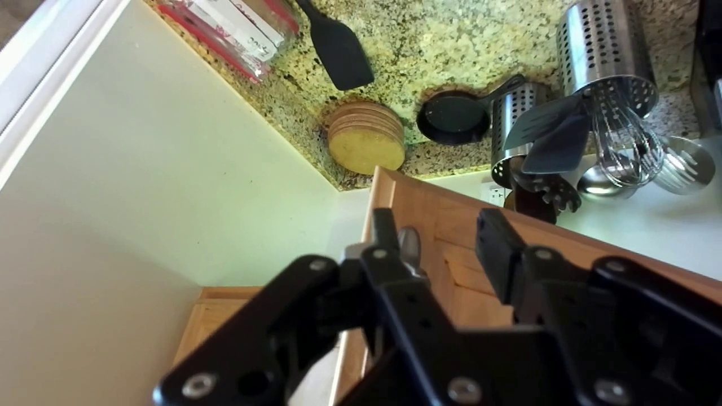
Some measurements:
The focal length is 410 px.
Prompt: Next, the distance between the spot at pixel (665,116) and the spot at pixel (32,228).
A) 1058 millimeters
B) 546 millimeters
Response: A) 1058 millimeters

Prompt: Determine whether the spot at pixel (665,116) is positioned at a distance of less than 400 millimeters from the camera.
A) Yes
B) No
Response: B) No

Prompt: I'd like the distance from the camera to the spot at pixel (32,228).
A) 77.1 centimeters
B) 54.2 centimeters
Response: B) 54.2 centimeters

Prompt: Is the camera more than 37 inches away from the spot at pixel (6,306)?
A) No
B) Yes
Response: A) No

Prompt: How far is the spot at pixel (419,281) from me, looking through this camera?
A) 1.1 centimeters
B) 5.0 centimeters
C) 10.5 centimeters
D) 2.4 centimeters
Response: C) 10.5 centimeters

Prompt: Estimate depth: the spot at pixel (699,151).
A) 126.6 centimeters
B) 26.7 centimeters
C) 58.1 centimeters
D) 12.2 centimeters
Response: C) 58.1 centimeters

